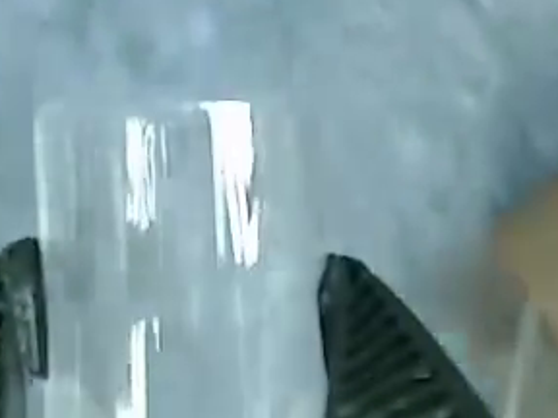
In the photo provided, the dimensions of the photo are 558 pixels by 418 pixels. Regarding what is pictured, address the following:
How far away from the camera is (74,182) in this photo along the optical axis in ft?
0.58

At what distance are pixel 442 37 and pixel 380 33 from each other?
0.01 metres

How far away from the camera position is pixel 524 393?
199mm

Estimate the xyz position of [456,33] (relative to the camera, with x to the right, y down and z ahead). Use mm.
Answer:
(36, -36, 178)

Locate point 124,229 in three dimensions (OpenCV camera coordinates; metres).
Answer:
(-0.032, 0.004, 0.182)

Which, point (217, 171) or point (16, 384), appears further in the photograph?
point (217, 171)

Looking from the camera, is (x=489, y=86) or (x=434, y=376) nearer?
(x=434, y=376)

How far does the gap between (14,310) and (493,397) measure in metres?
0.12

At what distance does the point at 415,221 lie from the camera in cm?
18.7

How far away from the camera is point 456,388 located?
0.10m

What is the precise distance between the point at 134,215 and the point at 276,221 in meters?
0.03

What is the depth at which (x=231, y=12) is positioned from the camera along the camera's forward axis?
17.3cm

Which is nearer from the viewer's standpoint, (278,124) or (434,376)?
(434,376)

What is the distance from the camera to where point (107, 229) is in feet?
0.59

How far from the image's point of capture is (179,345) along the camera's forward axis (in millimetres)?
189

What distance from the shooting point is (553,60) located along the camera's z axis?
0.18 metres

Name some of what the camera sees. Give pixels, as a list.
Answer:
- clear bottle (150, 273)

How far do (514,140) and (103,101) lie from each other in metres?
0.09
